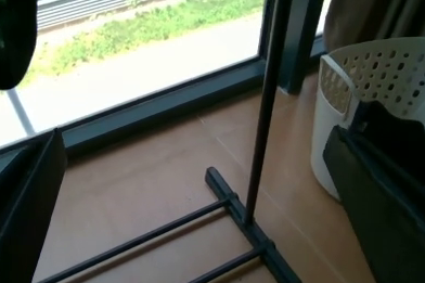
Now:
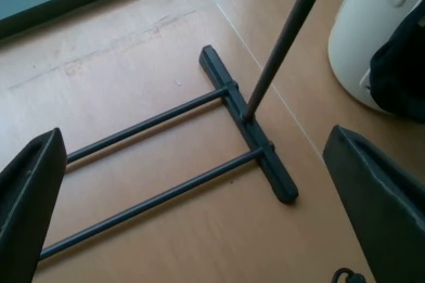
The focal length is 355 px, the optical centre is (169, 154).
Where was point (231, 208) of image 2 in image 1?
out of view
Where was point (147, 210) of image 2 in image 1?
out of view
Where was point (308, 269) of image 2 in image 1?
out of view
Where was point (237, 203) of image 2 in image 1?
out of view
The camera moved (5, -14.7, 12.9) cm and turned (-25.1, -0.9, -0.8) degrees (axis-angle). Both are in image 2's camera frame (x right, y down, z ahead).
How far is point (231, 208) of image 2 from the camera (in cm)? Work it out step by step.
Match in image 1: out of view, so can't triangulate
Depth: about 77.5 cm
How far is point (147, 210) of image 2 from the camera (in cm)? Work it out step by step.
Match in image 1: out of view, so can't triangulate
Depth: about 76.4 cm
